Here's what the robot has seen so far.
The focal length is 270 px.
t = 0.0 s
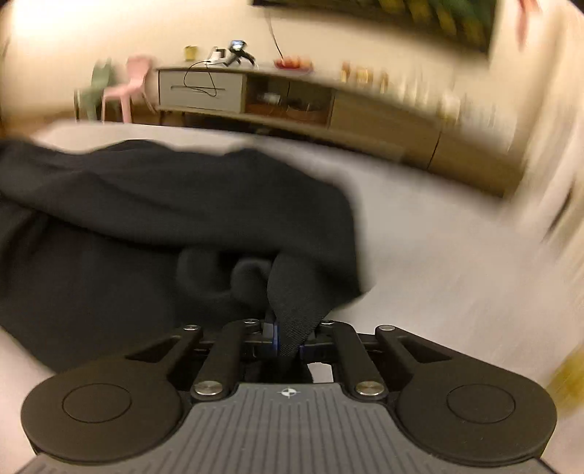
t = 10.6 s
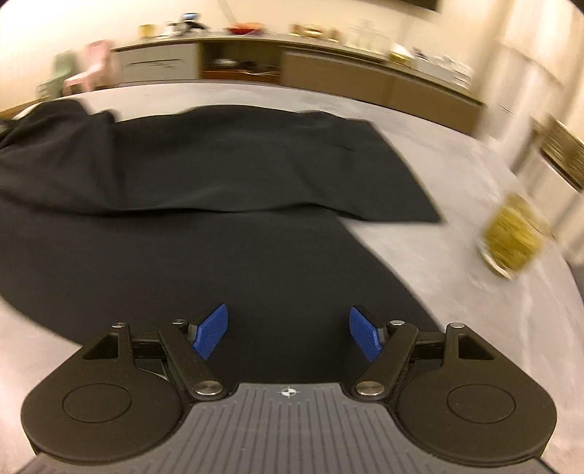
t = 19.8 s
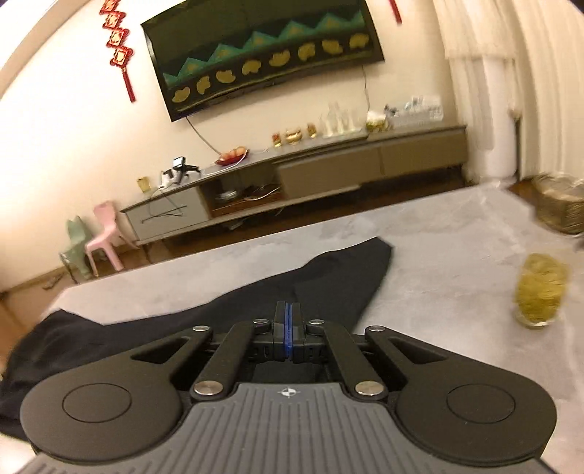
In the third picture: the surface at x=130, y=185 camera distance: 181.5 cm.
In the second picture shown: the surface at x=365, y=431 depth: 4.6 cm.
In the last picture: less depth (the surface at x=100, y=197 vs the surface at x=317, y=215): The surface at x=317, y=215.
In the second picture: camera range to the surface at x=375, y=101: 125.8 cm.
